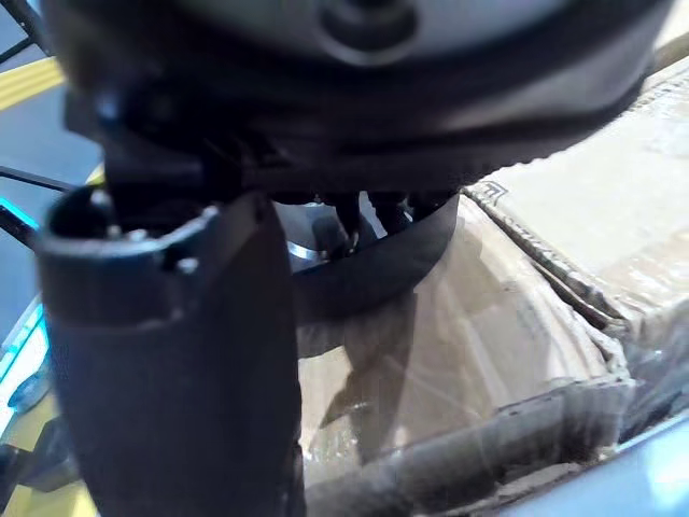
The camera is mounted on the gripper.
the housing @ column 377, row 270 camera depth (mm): 117
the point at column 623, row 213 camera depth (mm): 119
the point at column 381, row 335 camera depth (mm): 117
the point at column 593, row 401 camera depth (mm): 87
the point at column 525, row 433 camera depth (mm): 83
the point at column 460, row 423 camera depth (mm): 89
